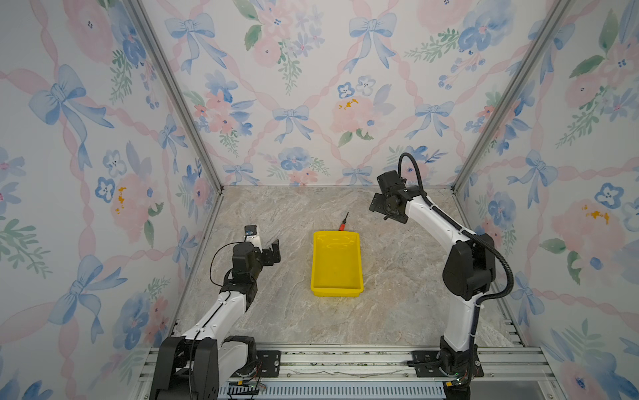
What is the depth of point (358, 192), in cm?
121.0
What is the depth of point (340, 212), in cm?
113.0
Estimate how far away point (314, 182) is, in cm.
124.4
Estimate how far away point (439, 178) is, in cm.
123.0
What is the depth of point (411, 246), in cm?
102.0
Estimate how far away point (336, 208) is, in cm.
114.7
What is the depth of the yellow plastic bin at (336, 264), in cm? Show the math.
Opposite edges: (311, 264), (361, 264)
Physical size ≈ 18.2 cm
Size in pixels = 361 − 311 = 50 px
Focal length ≈ 250 px
Distance from the camera = focal length × physical size / size in pixels = 250 × 18.2 / 50 = 91.0 cm
